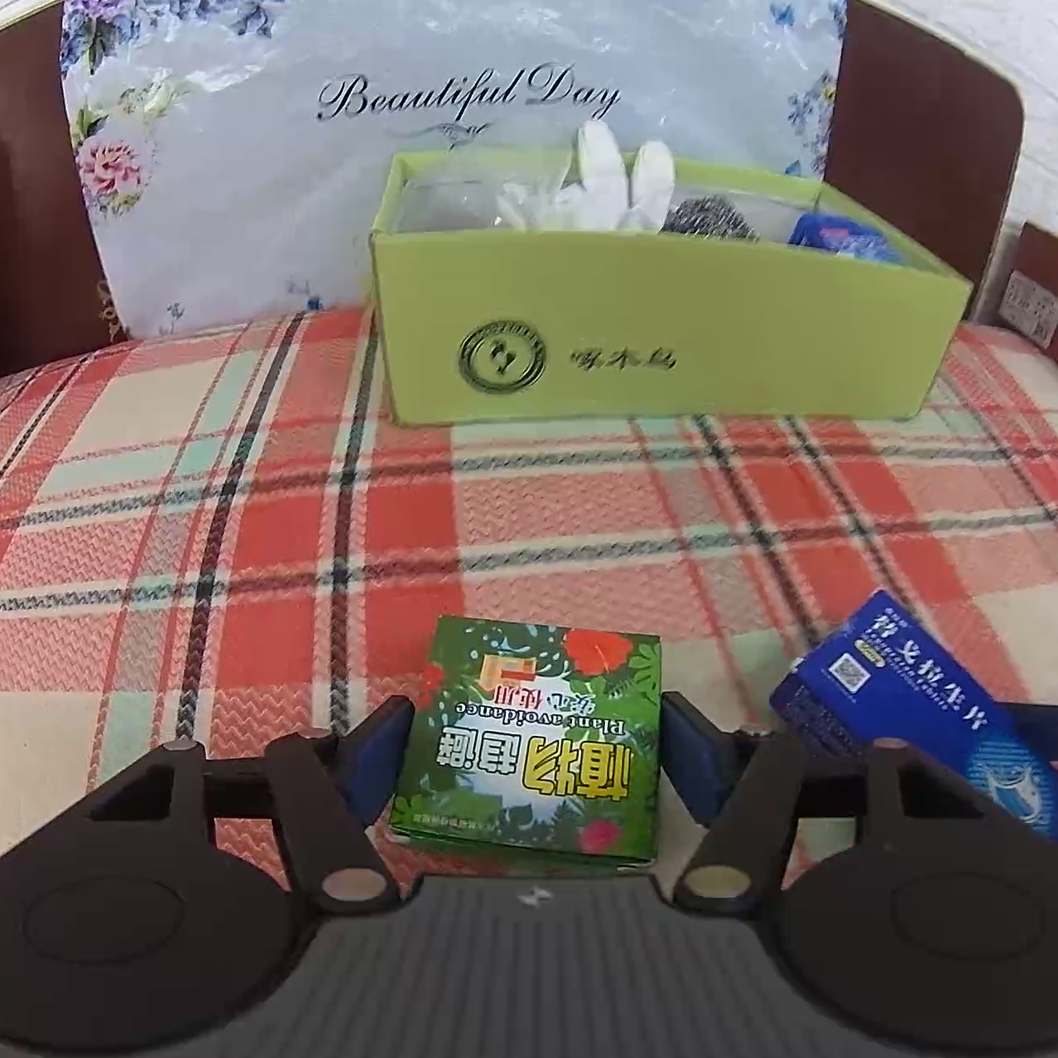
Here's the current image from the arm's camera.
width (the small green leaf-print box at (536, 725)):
2.2 inches
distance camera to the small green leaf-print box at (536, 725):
5.4 inches
